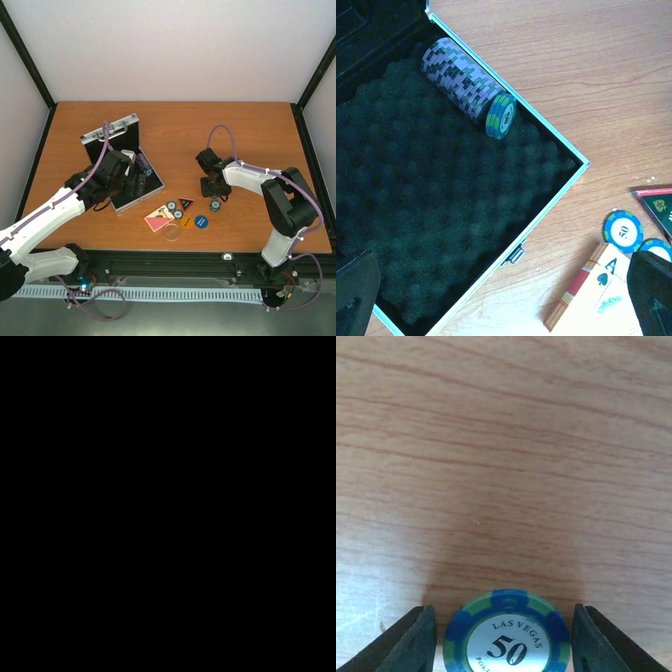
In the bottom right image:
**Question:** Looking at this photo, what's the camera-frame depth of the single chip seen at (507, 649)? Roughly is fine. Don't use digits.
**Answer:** nine centimetres

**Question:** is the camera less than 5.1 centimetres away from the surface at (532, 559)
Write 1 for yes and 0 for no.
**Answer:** 0

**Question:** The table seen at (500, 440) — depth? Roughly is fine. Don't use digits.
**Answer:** nine centimetres

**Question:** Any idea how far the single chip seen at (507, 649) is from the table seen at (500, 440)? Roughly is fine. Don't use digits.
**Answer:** six centimetres

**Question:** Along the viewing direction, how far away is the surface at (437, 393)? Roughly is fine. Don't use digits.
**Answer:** eight centimetres

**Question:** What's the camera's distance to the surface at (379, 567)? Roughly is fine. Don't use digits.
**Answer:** nine centimetres

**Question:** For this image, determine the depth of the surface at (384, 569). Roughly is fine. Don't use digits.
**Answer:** nine centimetres

